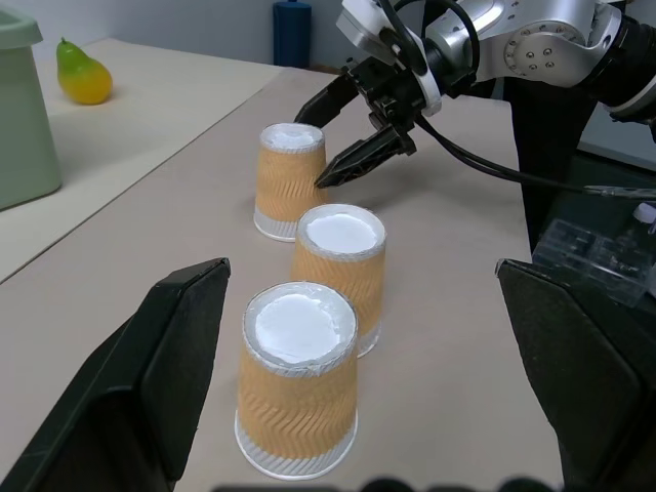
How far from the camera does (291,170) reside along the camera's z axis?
0.325 meters

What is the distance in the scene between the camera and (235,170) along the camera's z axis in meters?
0.432

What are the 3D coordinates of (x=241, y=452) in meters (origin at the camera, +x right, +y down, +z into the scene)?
(-0.045, 0.106, 0.208)

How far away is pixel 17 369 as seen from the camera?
237 mm

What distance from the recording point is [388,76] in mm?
320

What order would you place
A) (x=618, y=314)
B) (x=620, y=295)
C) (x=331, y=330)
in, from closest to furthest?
(x=618, y=314), (x=331, y=330), (x=620, y=295)

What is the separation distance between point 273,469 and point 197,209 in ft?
0.802

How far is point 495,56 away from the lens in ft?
1.048

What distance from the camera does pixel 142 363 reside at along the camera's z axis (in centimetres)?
6.1

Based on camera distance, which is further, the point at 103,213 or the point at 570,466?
the point at 103,213

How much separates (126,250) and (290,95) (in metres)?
0.387

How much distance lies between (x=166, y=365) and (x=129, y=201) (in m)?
0.356

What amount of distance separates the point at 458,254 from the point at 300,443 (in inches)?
8.44

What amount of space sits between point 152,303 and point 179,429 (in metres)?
0.023

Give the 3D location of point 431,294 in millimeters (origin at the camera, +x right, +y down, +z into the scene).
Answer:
(77, 36, 304)

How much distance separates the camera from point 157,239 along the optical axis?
33.8 centimetres

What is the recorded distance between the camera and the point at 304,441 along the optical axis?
0.187m

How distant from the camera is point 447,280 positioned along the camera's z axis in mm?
318

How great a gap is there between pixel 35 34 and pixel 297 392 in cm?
35.3

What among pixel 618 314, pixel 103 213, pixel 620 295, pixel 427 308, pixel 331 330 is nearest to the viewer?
pixel 618 314

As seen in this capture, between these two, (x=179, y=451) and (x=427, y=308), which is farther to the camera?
(x=427, y=308)

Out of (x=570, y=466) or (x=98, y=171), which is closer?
(x=570, y=466)

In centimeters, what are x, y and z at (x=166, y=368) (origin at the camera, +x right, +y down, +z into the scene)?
(-2.6, 2.0, 6.6)
